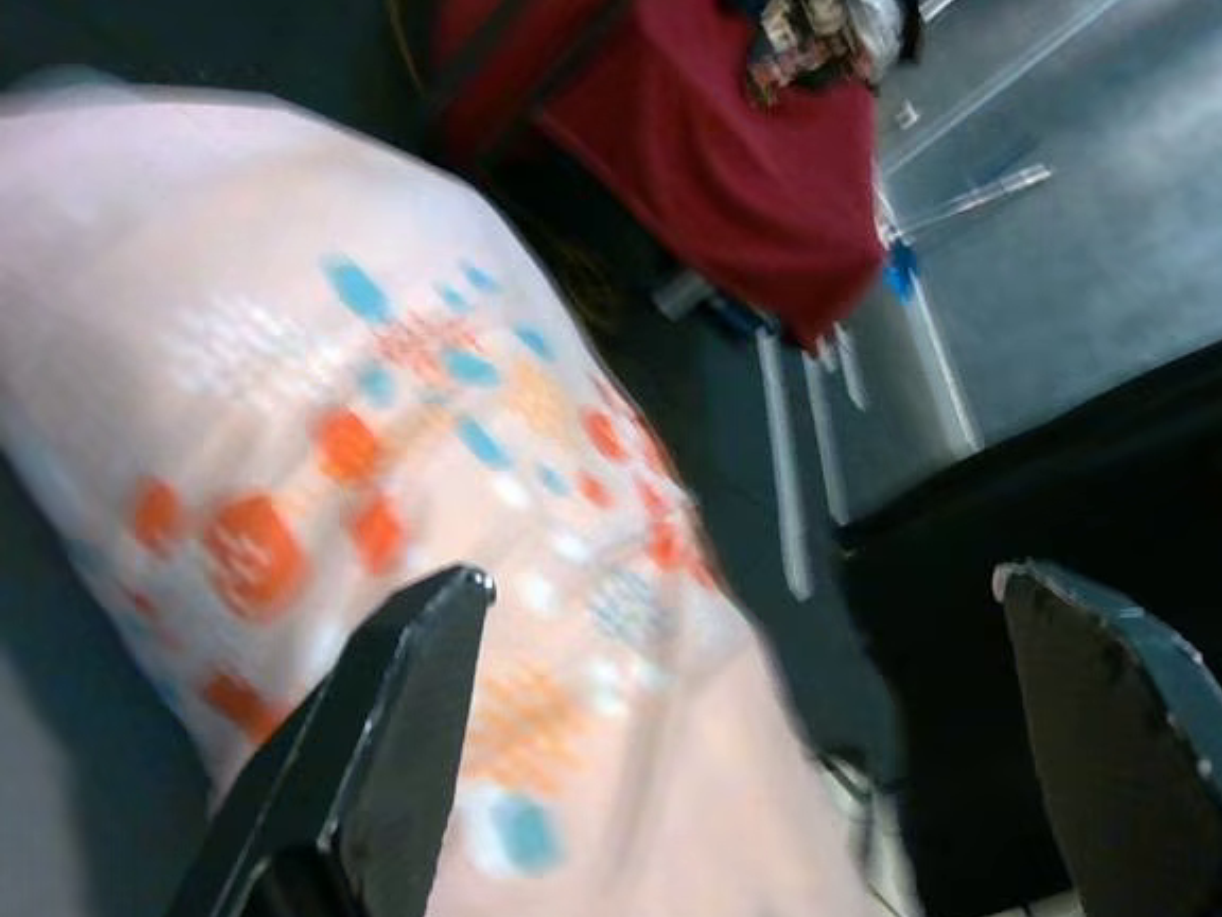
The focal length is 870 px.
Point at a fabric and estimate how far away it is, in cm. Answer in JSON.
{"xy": [300, 387], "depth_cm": 32.3}
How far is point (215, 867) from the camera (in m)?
0.064
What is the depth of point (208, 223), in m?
0.344
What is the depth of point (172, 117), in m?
0.374
